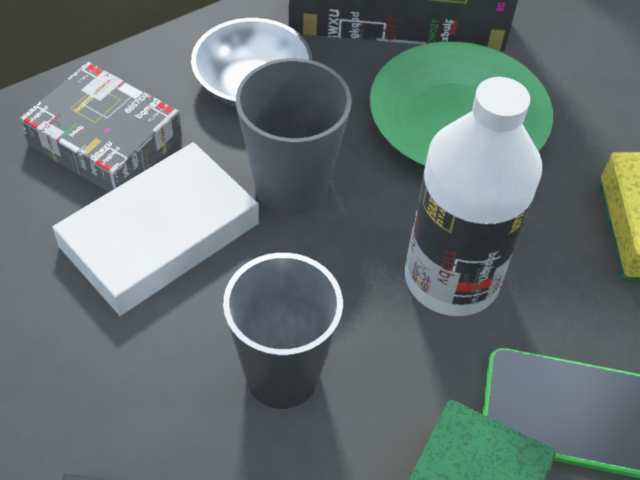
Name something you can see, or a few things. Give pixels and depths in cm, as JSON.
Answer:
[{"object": "bowl", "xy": [242, 53], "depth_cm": 77.2}]

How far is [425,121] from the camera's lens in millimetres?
739

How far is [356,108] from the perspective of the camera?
750 mm

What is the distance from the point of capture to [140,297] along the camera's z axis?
0.628 metres

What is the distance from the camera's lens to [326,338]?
51.7 centimetres

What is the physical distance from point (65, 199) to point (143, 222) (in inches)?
3.16

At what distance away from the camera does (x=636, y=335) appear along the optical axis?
63.3 centimetres

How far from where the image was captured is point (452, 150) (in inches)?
21.12

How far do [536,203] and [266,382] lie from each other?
0.271m

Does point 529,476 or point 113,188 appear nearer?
point 529,476

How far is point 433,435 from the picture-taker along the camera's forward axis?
0.541m

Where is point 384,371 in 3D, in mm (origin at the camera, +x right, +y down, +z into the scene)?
(43, 88, 610)

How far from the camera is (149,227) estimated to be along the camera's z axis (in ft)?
2.099

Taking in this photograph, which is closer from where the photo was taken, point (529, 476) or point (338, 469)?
point (529, 476)

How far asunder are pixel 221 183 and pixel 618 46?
386 mm

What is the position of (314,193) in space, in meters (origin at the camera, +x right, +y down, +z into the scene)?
(-0.004, -0.034, 0.665)

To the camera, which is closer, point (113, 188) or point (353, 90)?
point (113, 188)

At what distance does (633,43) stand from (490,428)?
42.7 centimetres
